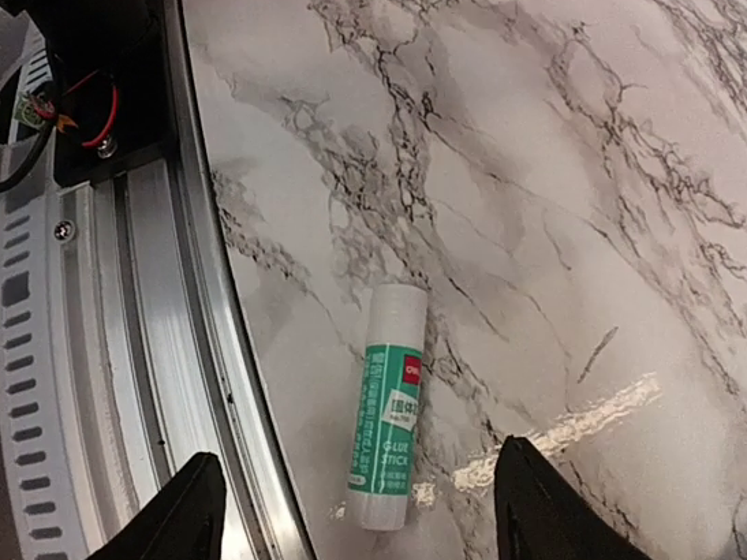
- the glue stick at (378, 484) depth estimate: 12.9 centimetres
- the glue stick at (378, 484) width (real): 1.8 centimetres
